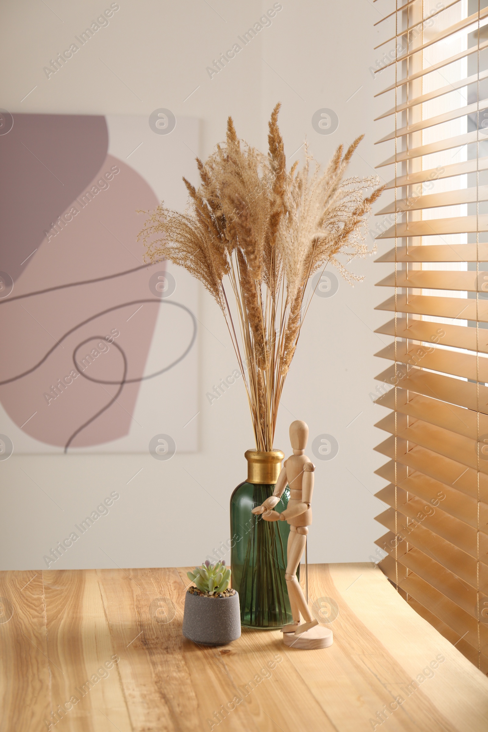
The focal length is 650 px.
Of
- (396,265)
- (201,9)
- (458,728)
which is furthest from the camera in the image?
(201,9)

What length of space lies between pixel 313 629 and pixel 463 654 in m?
0.28

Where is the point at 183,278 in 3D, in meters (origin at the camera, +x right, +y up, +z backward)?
(-0.22, 0.31, -2.32)

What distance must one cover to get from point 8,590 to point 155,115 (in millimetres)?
1644

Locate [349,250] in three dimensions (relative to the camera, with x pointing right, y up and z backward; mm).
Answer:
(356, 391, -2209)

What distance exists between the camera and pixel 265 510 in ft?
3.59

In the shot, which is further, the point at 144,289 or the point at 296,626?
the point at 144,289

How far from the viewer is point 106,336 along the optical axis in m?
2.29

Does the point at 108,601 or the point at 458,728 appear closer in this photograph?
the point at 458,728

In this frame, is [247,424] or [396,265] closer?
[396,265]

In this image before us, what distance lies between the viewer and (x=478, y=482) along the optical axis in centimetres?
105

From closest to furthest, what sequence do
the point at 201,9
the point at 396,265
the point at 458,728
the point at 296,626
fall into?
1. the point at 458,728
2. the point at 296,626
3. the point at 396,265
4. the point at 201,9

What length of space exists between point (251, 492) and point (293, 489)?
104 mm

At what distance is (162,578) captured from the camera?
138 centimetres

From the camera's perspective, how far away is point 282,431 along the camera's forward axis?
236cm

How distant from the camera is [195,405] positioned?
7.68ft

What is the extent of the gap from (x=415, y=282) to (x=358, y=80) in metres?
1.36

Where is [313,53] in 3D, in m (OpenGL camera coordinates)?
(0.25, 1.12, -2.33)

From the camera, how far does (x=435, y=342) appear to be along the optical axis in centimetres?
119

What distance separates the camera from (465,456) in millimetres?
1087

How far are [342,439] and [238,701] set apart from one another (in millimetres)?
1589

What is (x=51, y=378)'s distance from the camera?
89.4 inches

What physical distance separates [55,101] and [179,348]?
0.95m
